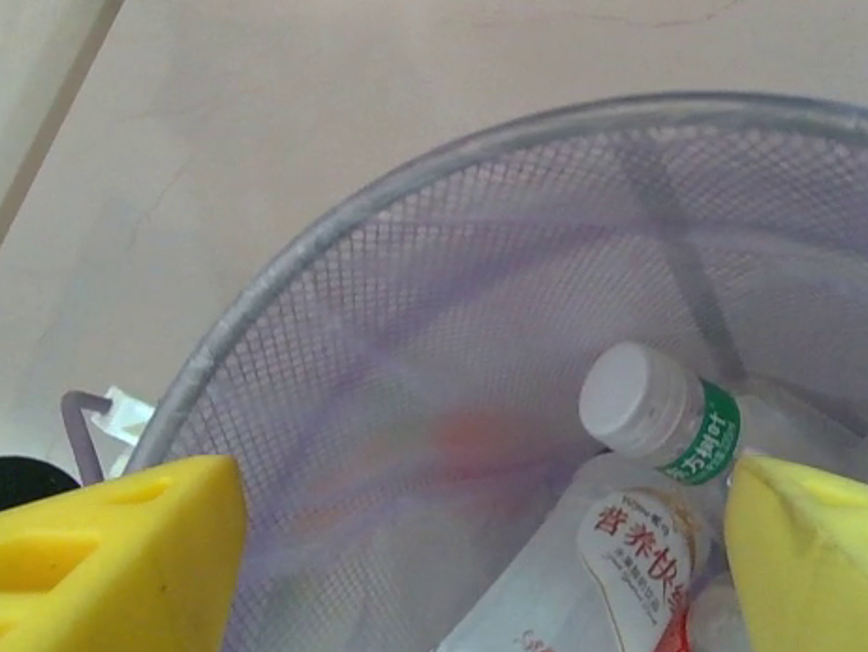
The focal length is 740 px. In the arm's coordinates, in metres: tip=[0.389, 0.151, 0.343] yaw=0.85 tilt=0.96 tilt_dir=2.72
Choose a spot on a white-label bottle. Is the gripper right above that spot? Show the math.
White-label bottle: at (620, 575)
Going straight down, the gripper lands at: (735, 553)
Gap right in the picture ≈ -0.030 m
Gap up in the picture ≈ -0.011 m
Picture right, in the arm's axes = (cos(yaw), sin(yaw)) = (cos(0.85), sin(0.85)) = (0.660, 0.751)
Picture up, in the arm's axes = (-sin(yaw), cos(yaw)) = (-0.751, 0.660)
Move = gap right × picture right + gap up × picture up = -0.030 × (0.660, 0.751) + (-0.011) × (-0.751, 0.660) = (-0.012, -0.030) m
Goal = tip + move = (0.389, 0.151) + (-0.012, -0.030) = (0.377, 0.121) m
Length of the move = √((-0.012)² + (-0.030)²) = 0.032 m
Lined up (within 0.02 m)? 0.032 ≥ 0.02, so no
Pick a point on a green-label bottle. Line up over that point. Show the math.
Green-label bottle: at (675, 421)
Going straight down, the gripper lands at: (735, 553)
Gap right in the picture ≈ -0.004 m
Gap up in the picture ≈ 0.042 m
Picture right, in the arm's axes = (cos(yaw), sin(yaw)) = (cos(0.85), sin(0.85)) = (0.660, 0.751)
Picture up, in the arm's axes = (-sin(yaw), cos(yaw)) = (-0.751, 0.660)
Move = gap right × picture right + gap up × picture up = -0.004 × (0.660, 0.751) + 0.042 × (-0.751, 0.660) = (-0.034, 0.025) m
Goal = tip + move = (0.389, 0.151) + (-0.034, 0.025) = (0.355, 0.176) m
Length of the move = √((-0.034)² + 0.025²) = 0.042 m
Lined up to begin with (within 0.02 m)? 0.042 ≥ 0.02, so no
